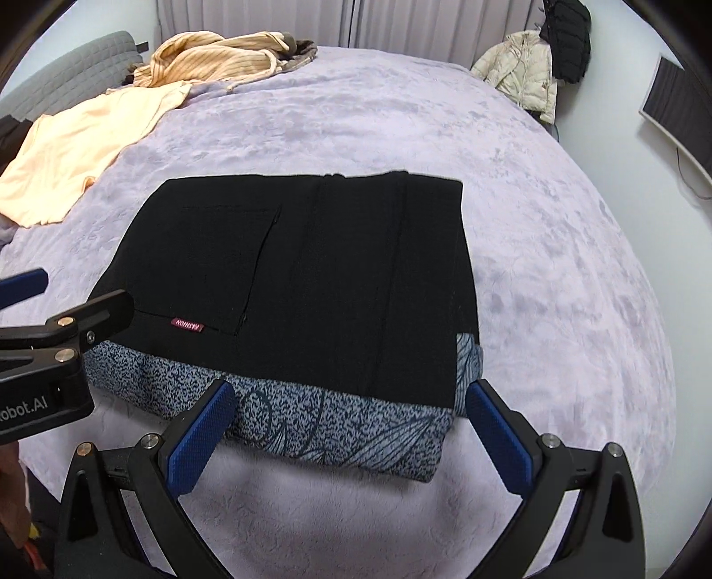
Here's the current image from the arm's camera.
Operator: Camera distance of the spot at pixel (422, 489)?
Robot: 0.135 m
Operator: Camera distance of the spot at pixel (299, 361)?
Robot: 0.132 m
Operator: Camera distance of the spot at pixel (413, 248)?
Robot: 0.159 m
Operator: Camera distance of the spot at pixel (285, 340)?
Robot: 0.137 m
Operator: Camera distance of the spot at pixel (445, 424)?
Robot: 0.108 m
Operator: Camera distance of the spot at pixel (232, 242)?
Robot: 0.166 m
